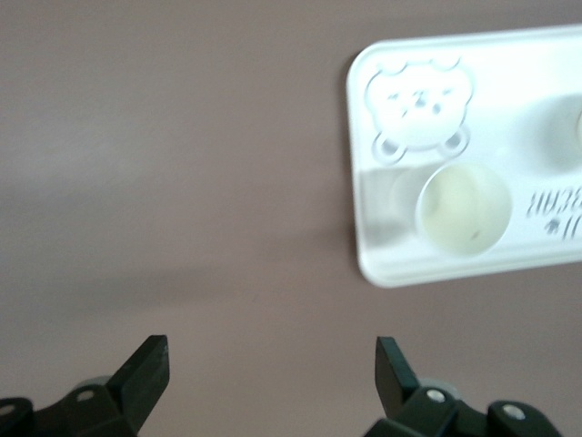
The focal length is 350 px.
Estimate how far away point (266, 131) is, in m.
0.315
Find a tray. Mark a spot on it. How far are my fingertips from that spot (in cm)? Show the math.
Where the fingertips would meet: at (271, 355), depth ≈ 16.4 cm
Tray: at (400, 264), depth ≈ 34.9 cm
Ahead = object depth - fingertip depth = 34.9 - 16.4 = 18.5 cm
Right of the fingertips ≈ 11.6 cm
Down from the fingertips ≈ -2.1 cm
Straight-line distance = √(ahead² + right² + down²) = √(18.5² + 11.6² + (-2.1)²) = 21.9 cm
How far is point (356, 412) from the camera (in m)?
0.381
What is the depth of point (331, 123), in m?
0.319
